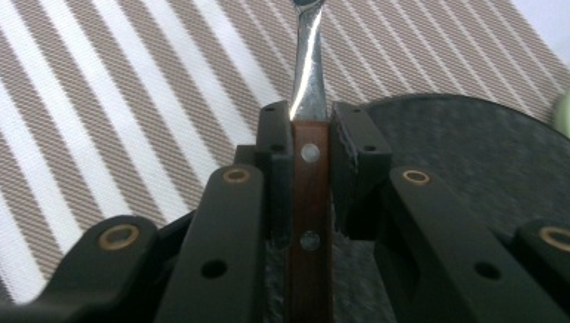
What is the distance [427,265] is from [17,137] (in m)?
0.17

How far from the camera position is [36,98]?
14.9 cm

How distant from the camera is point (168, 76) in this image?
0.16 m

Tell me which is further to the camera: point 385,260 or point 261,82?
point 261,82

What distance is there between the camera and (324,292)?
0.313 ft

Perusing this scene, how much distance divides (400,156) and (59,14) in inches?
7.05

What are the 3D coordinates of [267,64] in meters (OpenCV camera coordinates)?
(-0.009, -0.050, 0.164)

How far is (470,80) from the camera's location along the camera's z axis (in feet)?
0.57

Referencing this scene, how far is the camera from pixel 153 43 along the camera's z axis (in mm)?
161

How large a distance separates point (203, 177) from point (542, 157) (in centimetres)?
16.0

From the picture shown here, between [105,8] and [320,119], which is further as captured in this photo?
[105,8]

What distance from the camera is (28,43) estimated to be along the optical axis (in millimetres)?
154

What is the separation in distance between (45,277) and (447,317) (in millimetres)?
153

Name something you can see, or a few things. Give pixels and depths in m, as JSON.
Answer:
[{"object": "striped placemat", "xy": [122, 94], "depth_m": 0.154}, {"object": "fork", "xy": [310, 182], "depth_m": 0.099}, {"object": "dark round plate", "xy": [475, 153], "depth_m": 0.149}]

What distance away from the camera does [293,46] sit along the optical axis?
168mm

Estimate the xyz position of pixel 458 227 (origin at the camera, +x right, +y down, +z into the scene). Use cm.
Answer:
(3.4, 1.3, 6.3)

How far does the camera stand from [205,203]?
0.07 meters

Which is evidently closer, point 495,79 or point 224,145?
point 224,145
